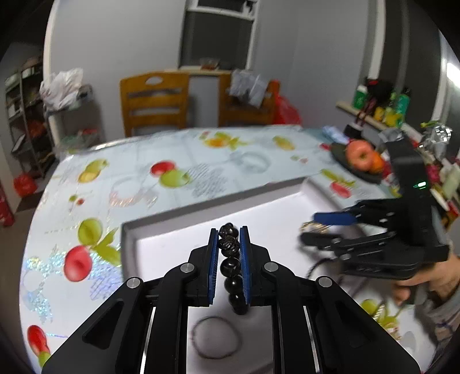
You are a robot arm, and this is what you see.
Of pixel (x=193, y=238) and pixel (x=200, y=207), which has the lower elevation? pixel (x=193, y=238)
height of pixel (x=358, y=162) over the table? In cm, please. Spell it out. five centimetres
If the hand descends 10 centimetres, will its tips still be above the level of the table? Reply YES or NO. NO
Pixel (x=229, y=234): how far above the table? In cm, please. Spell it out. eight centimetres
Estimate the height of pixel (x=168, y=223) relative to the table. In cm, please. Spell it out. two centimetres
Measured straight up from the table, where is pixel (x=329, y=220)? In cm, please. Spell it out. five centimetres
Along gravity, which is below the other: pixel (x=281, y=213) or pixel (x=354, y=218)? pixel (x=281, y=213)
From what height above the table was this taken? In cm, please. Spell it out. nineteen centimetres
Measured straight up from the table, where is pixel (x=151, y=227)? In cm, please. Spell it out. two centimetres
